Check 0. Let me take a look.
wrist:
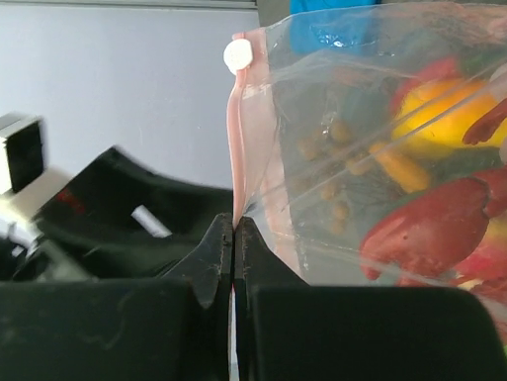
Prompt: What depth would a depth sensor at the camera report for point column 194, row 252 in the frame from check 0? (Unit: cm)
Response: 10.2

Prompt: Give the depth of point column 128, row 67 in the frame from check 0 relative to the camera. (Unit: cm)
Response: 86.0

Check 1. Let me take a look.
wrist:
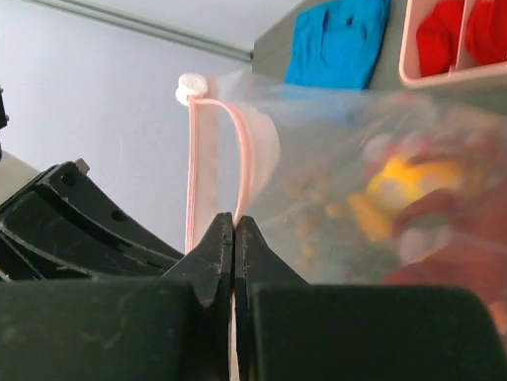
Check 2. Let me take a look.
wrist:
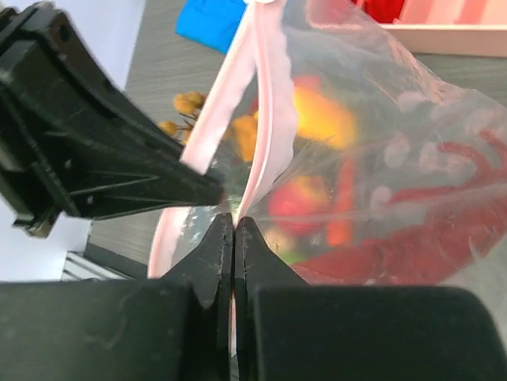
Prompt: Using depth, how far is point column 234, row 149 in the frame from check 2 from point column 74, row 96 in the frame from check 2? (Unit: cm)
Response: 8.2

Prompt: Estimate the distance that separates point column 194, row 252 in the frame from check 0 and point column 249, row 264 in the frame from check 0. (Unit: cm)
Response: 1.7

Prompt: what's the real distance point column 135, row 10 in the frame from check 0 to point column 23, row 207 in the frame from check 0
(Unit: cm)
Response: 77.5

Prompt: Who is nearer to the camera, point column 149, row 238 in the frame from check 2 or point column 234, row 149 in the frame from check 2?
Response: point column 234, row 149 in the frame from check 2

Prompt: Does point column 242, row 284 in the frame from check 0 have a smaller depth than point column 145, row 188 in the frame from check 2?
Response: yes

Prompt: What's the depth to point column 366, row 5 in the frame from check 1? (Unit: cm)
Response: 59.8

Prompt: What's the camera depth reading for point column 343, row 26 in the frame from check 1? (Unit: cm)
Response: 65.1

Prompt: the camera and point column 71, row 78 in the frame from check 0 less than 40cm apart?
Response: no

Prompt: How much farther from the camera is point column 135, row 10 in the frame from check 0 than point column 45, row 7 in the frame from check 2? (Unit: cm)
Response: 69.8

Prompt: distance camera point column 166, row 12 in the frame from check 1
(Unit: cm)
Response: 88.8

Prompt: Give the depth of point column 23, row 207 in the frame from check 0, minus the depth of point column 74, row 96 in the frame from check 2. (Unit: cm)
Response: 6.2

